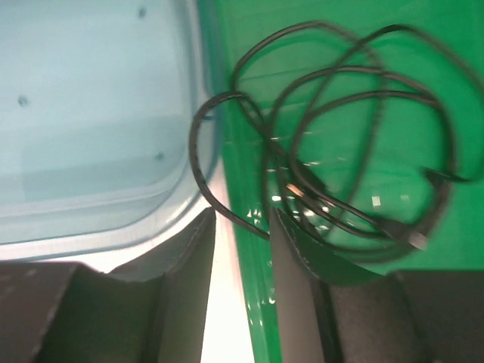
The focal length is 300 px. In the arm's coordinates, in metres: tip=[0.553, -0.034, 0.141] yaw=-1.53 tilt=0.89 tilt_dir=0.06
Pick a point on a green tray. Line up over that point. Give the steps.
Green tray: pixel (394, 189)
Going straight down, the gripper lands at: (244, 206)
Error right in the picture ~ 0.134 m
Error up in the picture ~ 0.015 m
Picture right, in the arm's axes = (cos(yaw), sin(yaw)) = (cos(-1.53), sin(-1.53)) = (0.041, -0.999)
Picture up, in the arm's axes = (-sin(yaw), cos(yaw)) = (0.999, 0.041)
Move = error right * picture right + error up * picture up = 0.134 * (0.041, -0.999) + 0.015 * (0.999, 0.041) = (0.020, -0.133) m
Goal = tip + move = (0.553, -0.034) + (0.020, -0.133) = (0.573, -0.167) m
Length of the move = sqrt(0.020**2 + (-0.133)**2) = 0.134 m
Lined up to begin with (within 0.02 m)? 0.134 >= 0.02, so no
